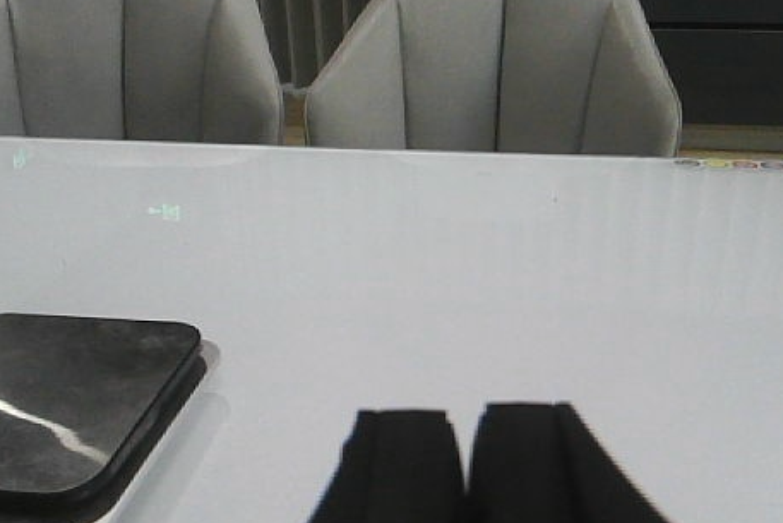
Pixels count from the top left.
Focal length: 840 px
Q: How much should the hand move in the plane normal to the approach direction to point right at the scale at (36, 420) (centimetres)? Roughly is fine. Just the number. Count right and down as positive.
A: (-19, 14)
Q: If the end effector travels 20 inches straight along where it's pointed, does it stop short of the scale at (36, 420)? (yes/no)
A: no
